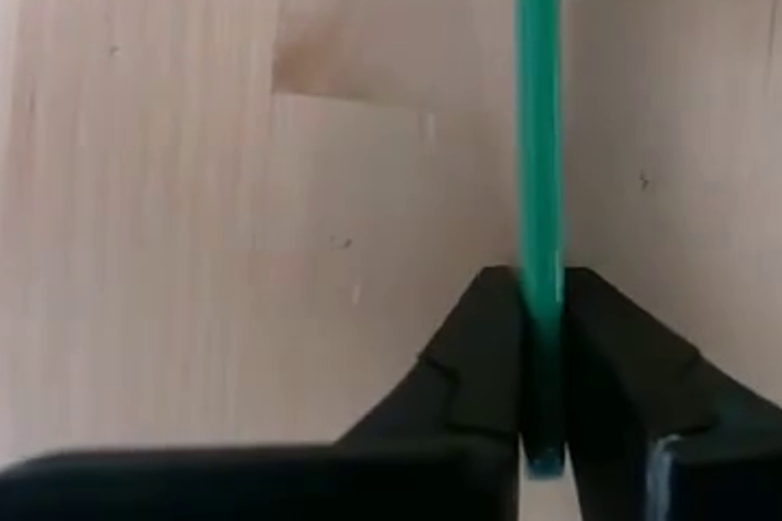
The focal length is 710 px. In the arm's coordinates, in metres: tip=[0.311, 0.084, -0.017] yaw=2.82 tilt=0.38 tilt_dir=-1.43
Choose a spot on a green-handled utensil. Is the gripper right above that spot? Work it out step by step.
Green-handled utensil: at (537, 59)
Going straight down, the gripper lands at: (545, 306)
Error right in the picture ≈ 0.000 m
Error up in the picture ≈ 0.036 m
Picture right, in the arm's axes = (cos(yaw), sin(yaw)) = (cos(2.82), sin(2.82)) = (-0.949, 0.316)
Picture up, in the arm's axes = (-sin(yaw), cos(yaw)) = (-0.316, -0.949)
Move = error right × picture right + error up × picture up = 0.000 × (-0.949, 0.316) + 0.036 × (-0.316, -0.949) = (-0.011, -0.034) m
Target = tip + move = (0.311, 0.084) + (-0.011, -0.034) = (0.300, 0.050) m
Distance to move = √((-0.011)² + (-0.034)²) = 0.036 m
Lined up (within 0.02 m)? 0.036 ≥ 0.02, so no
